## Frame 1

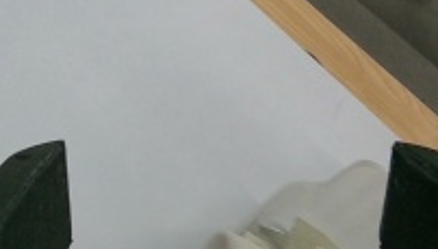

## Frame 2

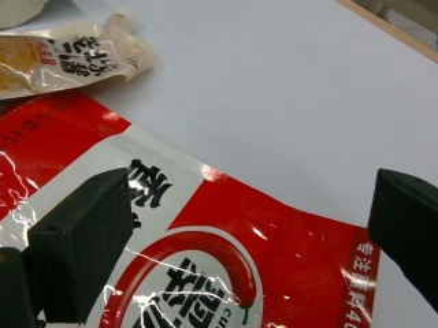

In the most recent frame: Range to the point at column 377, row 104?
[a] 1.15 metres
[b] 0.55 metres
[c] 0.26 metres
[c] 0.26 metres
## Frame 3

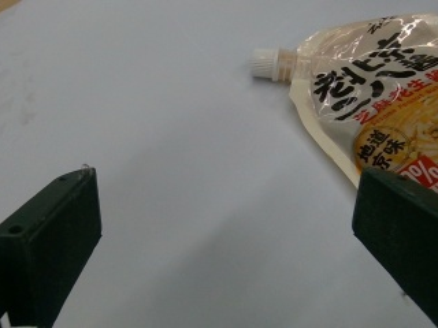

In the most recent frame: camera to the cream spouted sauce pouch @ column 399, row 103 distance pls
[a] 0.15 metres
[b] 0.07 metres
[a] 0.15 metres
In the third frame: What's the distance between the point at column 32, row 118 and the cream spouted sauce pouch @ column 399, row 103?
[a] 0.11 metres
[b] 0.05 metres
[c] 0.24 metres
[c] 0.24 metres
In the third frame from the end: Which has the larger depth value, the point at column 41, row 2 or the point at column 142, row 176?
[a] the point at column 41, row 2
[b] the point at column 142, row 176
[a] the point at column 41, row 2
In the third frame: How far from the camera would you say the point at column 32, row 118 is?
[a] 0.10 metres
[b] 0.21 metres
[b] 0.21 metres
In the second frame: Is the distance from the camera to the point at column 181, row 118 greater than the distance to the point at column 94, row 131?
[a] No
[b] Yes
[b] Yes
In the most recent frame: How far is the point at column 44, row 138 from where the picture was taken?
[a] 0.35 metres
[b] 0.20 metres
[b] 0.20 metres
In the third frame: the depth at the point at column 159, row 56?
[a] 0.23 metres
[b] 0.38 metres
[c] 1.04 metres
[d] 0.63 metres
[a] 0.23 metres
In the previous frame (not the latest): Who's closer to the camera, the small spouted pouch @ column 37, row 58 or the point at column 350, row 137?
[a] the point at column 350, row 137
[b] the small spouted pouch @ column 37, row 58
[b] the small spouted pouch @ column 37, row 58
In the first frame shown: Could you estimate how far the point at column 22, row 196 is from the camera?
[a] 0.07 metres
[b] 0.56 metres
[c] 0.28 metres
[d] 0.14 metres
[a] 0.07 metres
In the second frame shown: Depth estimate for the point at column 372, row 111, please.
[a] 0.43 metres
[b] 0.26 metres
[b] 0.26 metres
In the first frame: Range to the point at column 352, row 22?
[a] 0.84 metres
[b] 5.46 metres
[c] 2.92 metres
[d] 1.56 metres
[d] 1.56 metres
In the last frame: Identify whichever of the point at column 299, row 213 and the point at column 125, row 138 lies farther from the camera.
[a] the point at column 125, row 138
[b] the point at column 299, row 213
[a] the point at column 125, row 138
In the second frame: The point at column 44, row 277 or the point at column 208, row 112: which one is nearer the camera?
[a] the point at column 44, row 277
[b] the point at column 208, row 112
[a] the point at column 44, row 277
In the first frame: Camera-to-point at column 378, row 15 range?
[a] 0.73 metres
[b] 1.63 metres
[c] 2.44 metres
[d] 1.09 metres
[b] 1.63 metres
